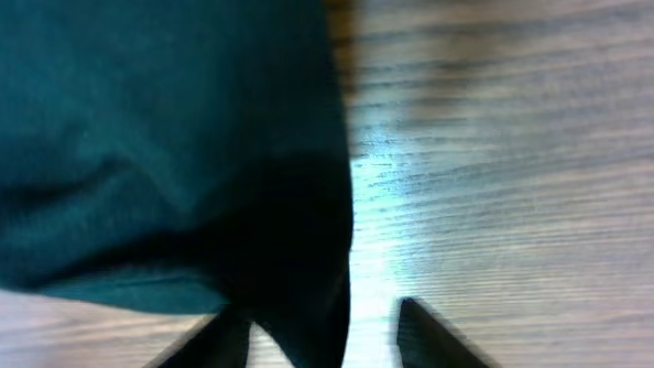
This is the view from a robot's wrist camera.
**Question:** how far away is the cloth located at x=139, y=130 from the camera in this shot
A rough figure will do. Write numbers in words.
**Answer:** twelve centimetres

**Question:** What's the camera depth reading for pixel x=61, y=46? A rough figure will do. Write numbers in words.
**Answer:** ten centimetres

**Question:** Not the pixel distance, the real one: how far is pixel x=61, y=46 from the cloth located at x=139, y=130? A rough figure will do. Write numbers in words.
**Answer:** three centimetres

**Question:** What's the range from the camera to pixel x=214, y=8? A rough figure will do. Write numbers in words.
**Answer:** nine centimetres

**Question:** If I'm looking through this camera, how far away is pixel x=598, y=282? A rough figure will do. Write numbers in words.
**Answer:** fifteen centimetres

